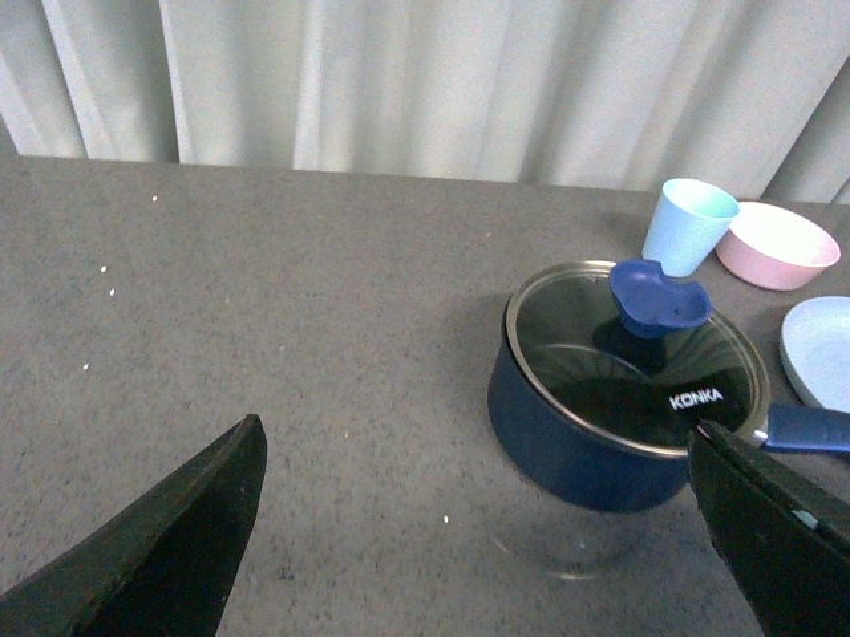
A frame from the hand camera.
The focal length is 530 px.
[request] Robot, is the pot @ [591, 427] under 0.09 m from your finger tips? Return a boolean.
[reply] False
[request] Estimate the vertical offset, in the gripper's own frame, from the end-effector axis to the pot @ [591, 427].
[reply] Down 0.126 m
